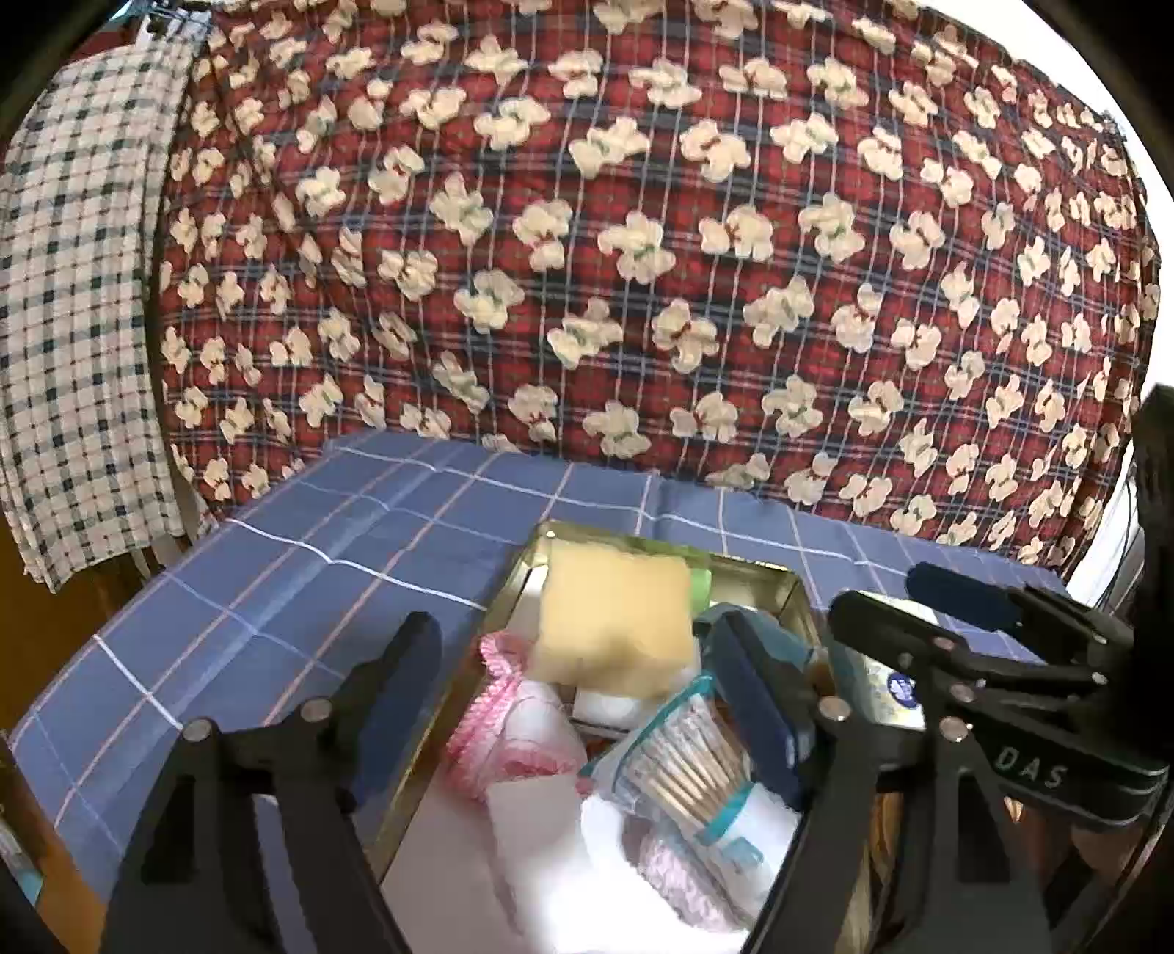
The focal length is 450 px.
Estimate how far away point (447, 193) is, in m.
0.378
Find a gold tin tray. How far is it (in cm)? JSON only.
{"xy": [514, 580], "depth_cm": 27.6}
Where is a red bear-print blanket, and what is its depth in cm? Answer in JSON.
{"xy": [646, 243], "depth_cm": 37.7}
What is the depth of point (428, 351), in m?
0.482
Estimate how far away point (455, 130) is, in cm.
33.9
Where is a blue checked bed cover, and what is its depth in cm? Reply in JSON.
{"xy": [294, 558], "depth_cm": 30.5}
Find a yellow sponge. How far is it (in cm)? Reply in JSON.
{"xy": [613, 624], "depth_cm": 17.1}
